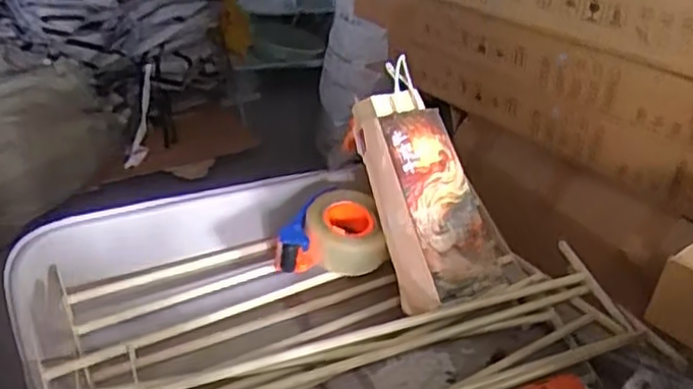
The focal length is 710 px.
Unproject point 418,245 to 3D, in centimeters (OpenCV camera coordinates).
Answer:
(10.5, 7.5, 103.1)

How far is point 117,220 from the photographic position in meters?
1.02

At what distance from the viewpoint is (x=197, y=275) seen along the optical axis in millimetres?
1053

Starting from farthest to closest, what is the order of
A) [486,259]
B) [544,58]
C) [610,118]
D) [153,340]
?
[610,118]
[544,58]
[486,259]
[153,340]

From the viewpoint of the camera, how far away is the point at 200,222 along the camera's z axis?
1.07 meters

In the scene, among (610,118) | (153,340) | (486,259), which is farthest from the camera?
(610,118)

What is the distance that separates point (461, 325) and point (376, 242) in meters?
0.17

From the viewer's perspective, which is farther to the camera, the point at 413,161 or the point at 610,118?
the point at 610,118

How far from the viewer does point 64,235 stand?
0.99 meters

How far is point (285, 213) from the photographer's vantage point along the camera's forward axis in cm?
113.1

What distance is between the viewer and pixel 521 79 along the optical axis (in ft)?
4.63

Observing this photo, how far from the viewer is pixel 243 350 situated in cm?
102.6

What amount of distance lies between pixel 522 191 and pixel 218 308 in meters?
0.81

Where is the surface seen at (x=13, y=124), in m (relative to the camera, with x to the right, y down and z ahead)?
(-1.160, -0.243, 2.458)

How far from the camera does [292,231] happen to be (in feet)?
3.39

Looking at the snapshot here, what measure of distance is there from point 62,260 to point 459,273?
558mm

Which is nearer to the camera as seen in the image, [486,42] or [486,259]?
[486,259]

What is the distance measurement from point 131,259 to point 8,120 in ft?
5.67

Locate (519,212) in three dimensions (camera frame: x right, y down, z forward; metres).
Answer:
(0.394, 0.041, 1.610)

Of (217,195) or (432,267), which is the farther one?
(217,195)

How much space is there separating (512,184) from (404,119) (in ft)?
2.03

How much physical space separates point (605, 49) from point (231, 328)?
0.84 meters

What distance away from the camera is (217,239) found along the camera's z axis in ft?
3.54
